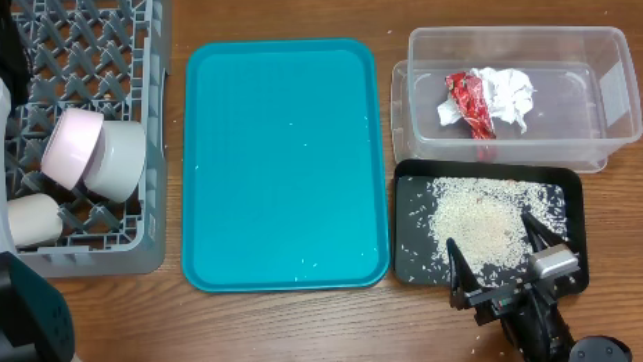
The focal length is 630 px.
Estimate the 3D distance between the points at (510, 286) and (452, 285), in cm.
7.2
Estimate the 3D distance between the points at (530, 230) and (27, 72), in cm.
58.0
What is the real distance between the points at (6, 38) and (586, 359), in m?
0.603
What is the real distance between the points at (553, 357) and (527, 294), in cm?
7.2
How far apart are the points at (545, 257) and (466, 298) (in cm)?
13.4
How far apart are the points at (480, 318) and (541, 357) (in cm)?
7.4
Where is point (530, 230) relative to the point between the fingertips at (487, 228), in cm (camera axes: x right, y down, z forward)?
5.2, 0.4, 0.4
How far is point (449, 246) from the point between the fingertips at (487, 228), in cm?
5.3
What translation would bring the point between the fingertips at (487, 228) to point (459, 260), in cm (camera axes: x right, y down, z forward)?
-4.1, 3.4, -3.2
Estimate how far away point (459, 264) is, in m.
0.706
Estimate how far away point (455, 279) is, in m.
0.734
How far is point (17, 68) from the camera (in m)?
0.576
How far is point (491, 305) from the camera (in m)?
0.673
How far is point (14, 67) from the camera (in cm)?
56.8
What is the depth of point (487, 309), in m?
0.679
